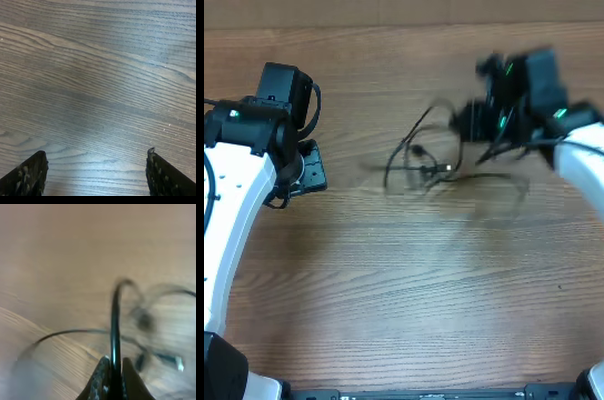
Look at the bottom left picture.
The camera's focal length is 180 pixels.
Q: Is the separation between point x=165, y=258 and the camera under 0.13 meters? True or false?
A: false
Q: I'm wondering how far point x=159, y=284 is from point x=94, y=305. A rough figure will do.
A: 0.13 meters
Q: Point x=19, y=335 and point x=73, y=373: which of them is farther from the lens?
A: point x=19, y=335
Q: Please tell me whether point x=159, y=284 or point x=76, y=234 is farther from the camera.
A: point x=76, y=234
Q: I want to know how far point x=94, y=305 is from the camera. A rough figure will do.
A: 0.33 meters
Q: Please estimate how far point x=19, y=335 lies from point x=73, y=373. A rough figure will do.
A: 0.20 meters
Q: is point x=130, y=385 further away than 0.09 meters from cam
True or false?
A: false
